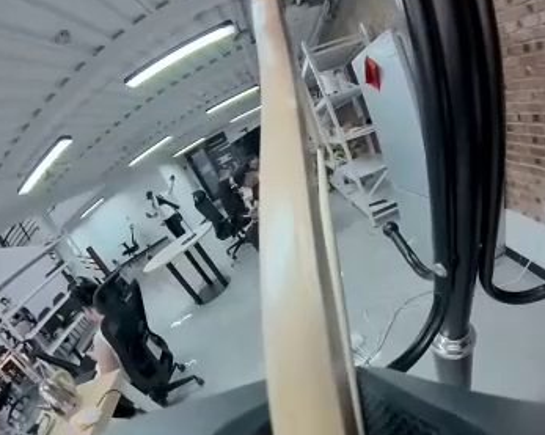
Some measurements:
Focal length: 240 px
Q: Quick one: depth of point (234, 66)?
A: Approx. 14.1 ft
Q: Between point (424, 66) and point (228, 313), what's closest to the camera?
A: Point (424, 66)
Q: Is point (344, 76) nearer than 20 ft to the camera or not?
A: Yep
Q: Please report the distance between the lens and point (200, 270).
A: Approx. 10.6 ft
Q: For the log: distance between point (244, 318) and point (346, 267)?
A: Approx. 3.6 ft
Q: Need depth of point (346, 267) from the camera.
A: Approx. 6.8 ft
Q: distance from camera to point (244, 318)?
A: Approx. 7.2 ft
